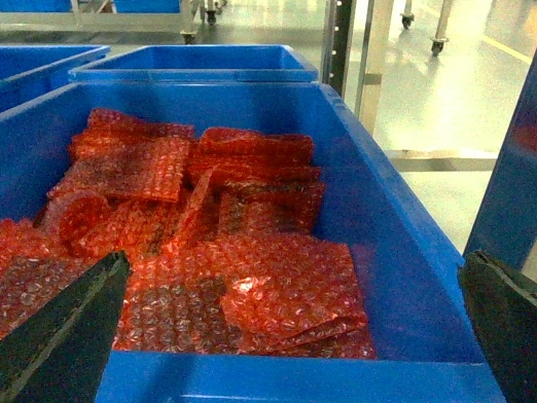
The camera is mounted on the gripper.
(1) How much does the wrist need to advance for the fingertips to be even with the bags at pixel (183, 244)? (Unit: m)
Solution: 0.176 meters
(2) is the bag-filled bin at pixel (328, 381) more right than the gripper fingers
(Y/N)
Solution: Y
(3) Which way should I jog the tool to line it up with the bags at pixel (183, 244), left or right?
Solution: Left
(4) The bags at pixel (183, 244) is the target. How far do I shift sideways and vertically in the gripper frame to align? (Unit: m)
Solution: 0.067 meters left / 0.145 meters down
